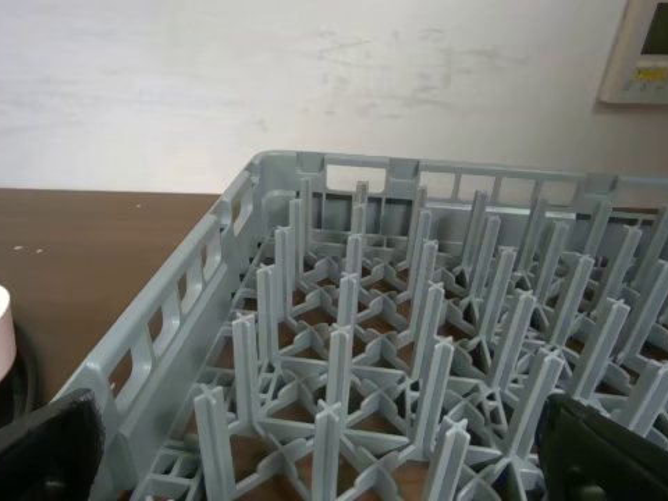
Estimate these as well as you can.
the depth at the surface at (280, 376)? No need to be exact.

Around 31 cm

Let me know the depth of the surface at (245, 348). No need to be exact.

Around 25 cm

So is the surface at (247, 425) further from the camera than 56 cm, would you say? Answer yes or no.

No

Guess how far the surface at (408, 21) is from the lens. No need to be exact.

Around 53 cm

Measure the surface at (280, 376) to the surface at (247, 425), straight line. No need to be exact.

Around 4 cm

